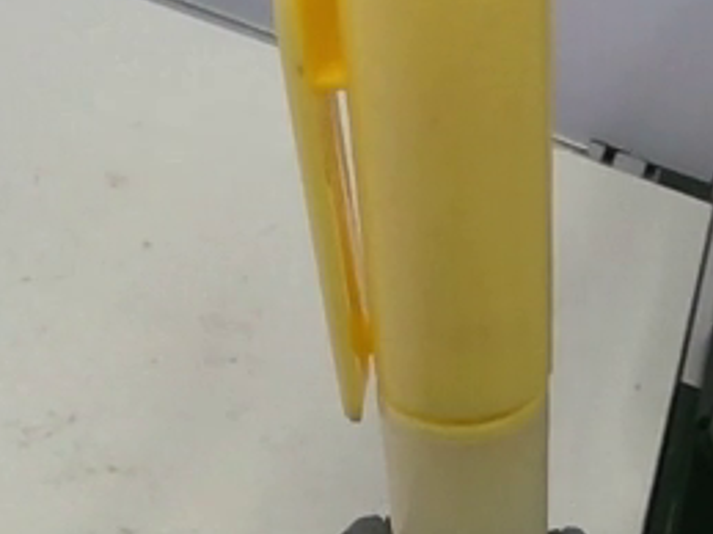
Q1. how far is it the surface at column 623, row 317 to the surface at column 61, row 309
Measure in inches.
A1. roughly 11.6 inches

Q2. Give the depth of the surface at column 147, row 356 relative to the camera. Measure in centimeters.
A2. That's 57.3 centimeters.

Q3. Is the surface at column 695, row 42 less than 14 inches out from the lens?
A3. No.

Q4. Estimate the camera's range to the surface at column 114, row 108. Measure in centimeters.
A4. Looks like 72.2 centimeters.

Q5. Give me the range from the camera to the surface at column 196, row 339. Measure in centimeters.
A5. Depth: 58.7 centimeters.

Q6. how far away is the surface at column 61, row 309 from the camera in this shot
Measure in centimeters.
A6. Its depth is about 58.8 centimeters.

